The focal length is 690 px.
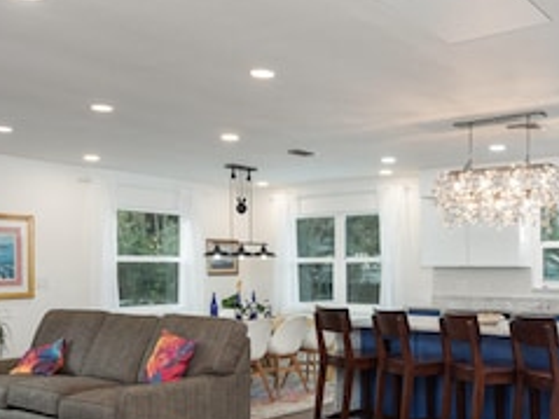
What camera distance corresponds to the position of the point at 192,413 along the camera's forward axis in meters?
4.57

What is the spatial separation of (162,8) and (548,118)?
10.1ft

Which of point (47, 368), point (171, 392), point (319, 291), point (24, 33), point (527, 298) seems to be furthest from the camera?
point (319, 291)

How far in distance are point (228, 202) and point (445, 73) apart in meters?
6.07

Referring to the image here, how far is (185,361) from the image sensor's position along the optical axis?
4859 mm

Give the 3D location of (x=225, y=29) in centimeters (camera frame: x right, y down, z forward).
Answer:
(-23, -84, 344)

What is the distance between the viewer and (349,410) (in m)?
5.08

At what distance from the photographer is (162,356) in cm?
489

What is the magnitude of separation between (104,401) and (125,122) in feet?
7.52

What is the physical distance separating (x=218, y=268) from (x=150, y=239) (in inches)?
41.0

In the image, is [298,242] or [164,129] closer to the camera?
[164,129]

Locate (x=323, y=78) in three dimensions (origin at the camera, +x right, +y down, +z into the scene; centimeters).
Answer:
(28, -76, 420)

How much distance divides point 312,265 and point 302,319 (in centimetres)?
242

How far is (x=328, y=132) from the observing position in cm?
576

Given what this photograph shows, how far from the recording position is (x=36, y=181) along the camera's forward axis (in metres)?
7.80

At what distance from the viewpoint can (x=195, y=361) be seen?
4.96m

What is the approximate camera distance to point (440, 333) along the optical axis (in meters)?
4.63

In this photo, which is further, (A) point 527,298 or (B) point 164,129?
(A) point 527,298

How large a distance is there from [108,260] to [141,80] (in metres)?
4.18

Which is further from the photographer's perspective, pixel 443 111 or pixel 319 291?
pixel 319 291

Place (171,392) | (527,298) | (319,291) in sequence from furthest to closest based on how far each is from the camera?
(319,291), (527,298), (171,392)

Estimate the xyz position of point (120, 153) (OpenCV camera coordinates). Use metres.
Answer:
(-1.53, -0.52, 7.26)

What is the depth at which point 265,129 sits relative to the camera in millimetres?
5758
